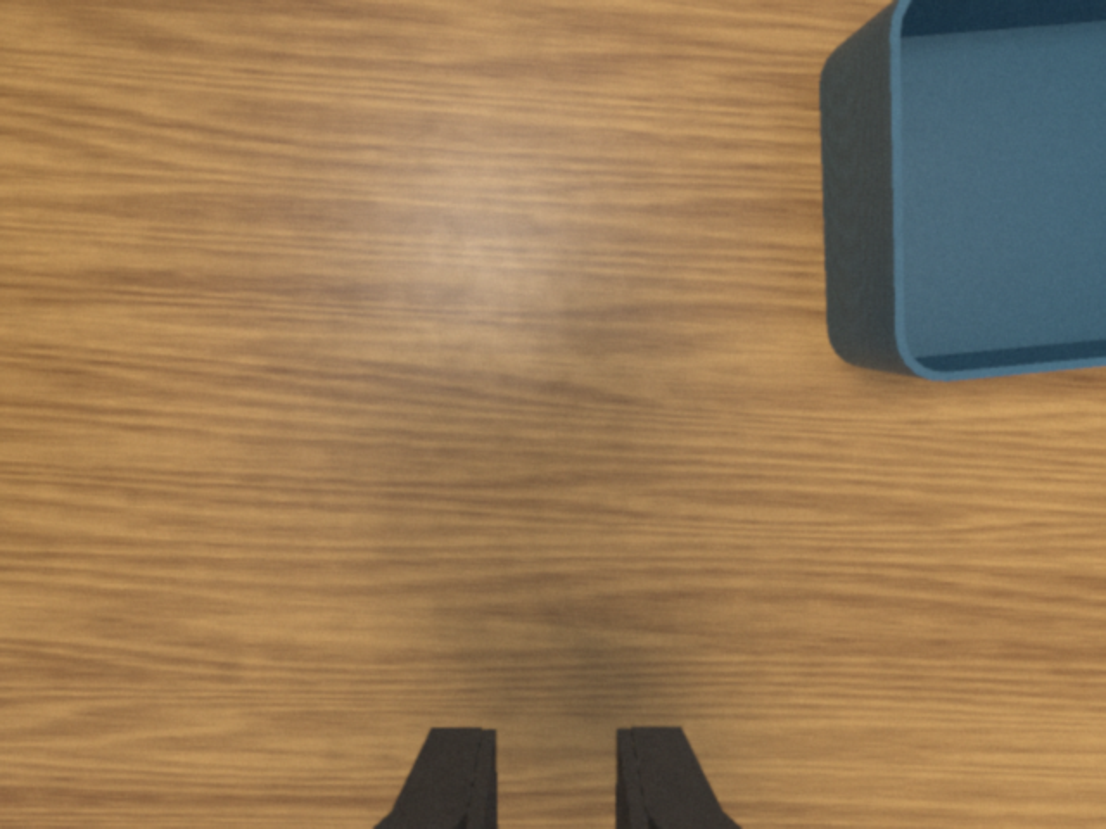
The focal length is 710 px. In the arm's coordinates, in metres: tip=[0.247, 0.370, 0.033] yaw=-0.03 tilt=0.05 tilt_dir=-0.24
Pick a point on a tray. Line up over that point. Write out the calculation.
Tray: pixel (966, 189)
Where the gripper would land: (540, 564)
Error right in the picture ≈ 0.117 m
Error up in the picture ≈ 0.106 m
Picture right, in the arm's axes = (cos(yaw), sin(yaw)) = (cos(-0.03), sin(-0.03)) = (1.000, -0.030)
Picture up, in the arm's axes = (-sin(yaw), cos(yaw)) = (0.030, 1.000)
Move = error right × picture right + error up × picture up = 0.117 × (1.000, -0.030) + 0.106 × (0.030, 1.000) = (0.120, 0.102) m
Target = tip + move = (0.247, 0.370) + (0.120, 0.102) = (0.367, 0.472) m
Distance to move = √(0.120² + 0.102²) = 0.157 m
Lined up already (within 0.02 m)? 0.157 ≥ 0.02, so no
